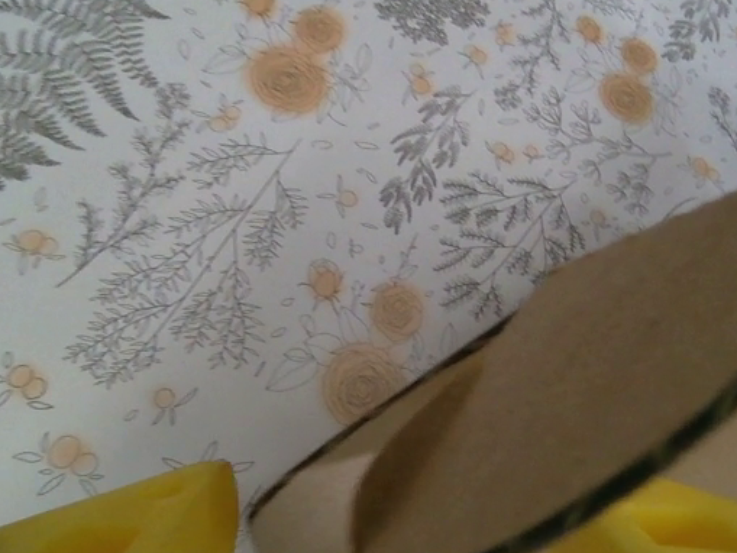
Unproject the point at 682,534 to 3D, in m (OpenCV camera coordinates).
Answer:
(0.040, 0.033, 0.070)

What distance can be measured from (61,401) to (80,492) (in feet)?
0.12

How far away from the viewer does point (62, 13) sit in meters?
0.30

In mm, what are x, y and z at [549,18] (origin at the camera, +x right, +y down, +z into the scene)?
(121, -173, 375)

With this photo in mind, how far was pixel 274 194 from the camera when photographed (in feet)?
0.95

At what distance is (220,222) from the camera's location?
278 mm

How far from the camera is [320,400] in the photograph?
0.26 m

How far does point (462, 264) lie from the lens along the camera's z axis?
299 millimetres

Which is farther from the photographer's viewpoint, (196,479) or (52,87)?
(52,87)

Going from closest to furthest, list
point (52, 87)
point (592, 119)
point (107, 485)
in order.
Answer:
1. point (107, 485)
2. point (52, 87)
3. point (592, 119)

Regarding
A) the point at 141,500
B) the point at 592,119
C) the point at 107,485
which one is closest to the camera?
the point at 141,500

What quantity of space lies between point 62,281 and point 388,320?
0.15 metres

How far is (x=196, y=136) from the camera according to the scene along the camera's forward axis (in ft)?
0.95

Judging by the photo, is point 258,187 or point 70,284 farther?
point 258,187

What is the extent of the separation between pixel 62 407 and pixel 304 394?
101 millimetres

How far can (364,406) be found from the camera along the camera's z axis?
0.26 m

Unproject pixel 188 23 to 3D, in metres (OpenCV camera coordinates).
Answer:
(-0.099, -0.140, 0.312)

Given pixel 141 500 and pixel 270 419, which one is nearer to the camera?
pixel 141 500

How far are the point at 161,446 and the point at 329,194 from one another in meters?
0.14

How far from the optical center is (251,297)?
0.27 meters

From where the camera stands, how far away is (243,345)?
26.0 centimetres

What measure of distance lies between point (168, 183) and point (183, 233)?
2.8cm

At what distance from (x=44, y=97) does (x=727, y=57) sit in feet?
1.46
